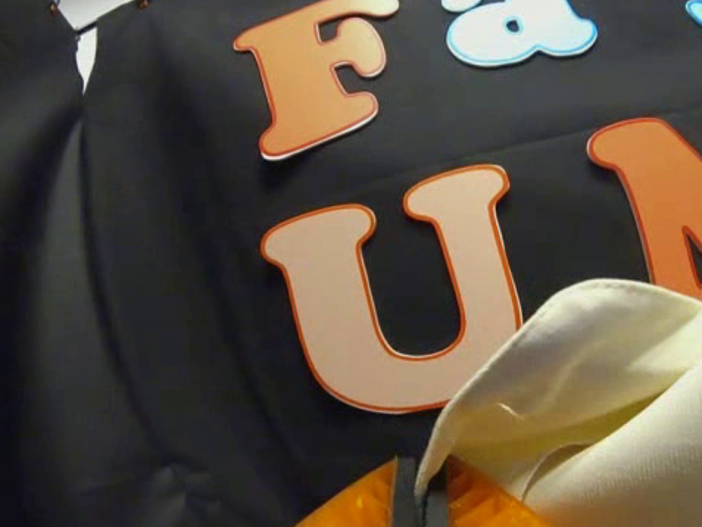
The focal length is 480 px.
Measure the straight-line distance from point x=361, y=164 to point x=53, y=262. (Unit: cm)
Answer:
The distance is about 51.5 cm.
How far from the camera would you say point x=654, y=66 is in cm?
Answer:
Looks like 48.5 cm.
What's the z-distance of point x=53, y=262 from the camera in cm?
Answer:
Roughly 64.7 cm.
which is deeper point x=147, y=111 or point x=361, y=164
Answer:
The farther one is point x=147, y=111.
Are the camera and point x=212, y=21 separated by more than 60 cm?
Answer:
Yes
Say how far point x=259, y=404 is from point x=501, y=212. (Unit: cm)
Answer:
My estimate is 45.1 cm.
